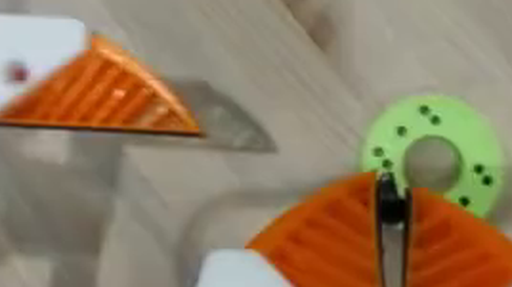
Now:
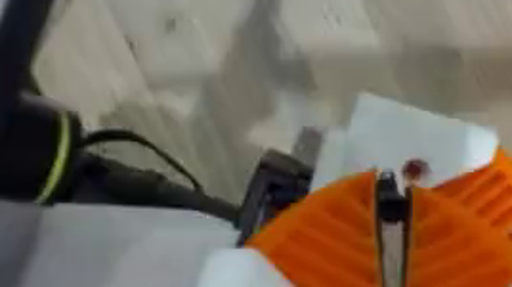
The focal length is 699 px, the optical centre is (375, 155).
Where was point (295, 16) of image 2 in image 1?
hidden
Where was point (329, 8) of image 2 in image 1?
[68, 12]
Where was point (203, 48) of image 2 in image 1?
out of view
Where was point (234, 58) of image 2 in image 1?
out of view
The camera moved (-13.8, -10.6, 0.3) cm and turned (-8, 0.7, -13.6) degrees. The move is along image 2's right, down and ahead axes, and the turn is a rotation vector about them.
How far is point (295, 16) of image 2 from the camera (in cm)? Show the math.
Match in image 1: hidden, so can't triangulate
Depth by eye ≈ 41.6 cm
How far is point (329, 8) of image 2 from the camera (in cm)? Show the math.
Match in image 1: (68, 12)
Lens distortion: small
Without the rotation = (68, 12) rotated by (8, -0.7, 13.6) degrees = (100, -168)
Disparity in x = 100 − 329 = -229 px
Pixels from centre = 100 − 375 = -275 px
Depth = (focal length × move right − pixels from centre × move ahead) / disparity = (699 × (-13.8) − (-275) × 0.3) / (-229) = (-9646.2 − (-82.5)) / (-229) = -9563.7 / (-229) = 41.8 cm
